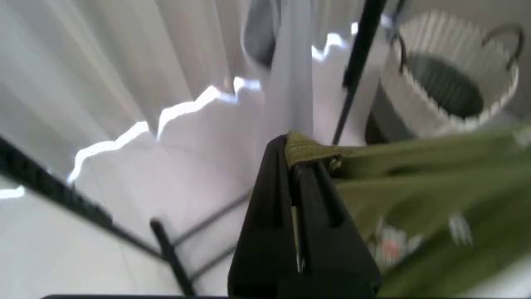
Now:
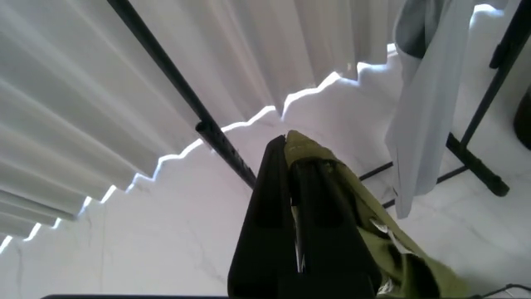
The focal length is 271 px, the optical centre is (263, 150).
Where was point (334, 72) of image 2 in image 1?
[211, 86]
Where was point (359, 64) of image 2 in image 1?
[236, 79]
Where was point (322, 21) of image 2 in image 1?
[194, 33]
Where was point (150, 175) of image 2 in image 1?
out of view
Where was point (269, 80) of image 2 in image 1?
[137, 94]
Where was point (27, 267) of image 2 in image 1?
out of view
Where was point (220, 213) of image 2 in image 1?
[75, 259]
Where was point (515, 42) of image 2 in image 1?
[357, 66]
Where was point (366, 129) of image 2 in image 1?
[246, 146]
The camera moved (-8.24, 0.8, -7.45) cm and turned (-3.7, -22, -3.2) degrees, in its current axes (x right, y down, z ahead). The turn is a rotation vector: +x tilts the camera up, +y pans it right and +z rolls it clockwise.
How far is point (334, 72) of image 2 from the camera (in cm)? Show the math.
Same point in image 1: (211, 86)
Lens distortion: small
Corrected for the turn = (211, 86) rotated by (3.7, 22, 3.2) degrees = (321, 67)
Parallax in x = 321 - 334 = -13 px
Pixels from centre = 321 - 263 = 58 px
Depth = (focal length * move right - pixels from centre * move ahead) / parallax = (271 * (-8.24) - 58 * (-7.45)) / (-13) = (-2233.04 - (-432.1)) / (-13) = -1800.94 / (-13) = 138.5 cm
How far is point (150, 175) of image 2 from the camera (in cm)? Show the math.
Same point in image 1: out of view, so can't triangulate
Estimated depth ≈ 148.3 cm
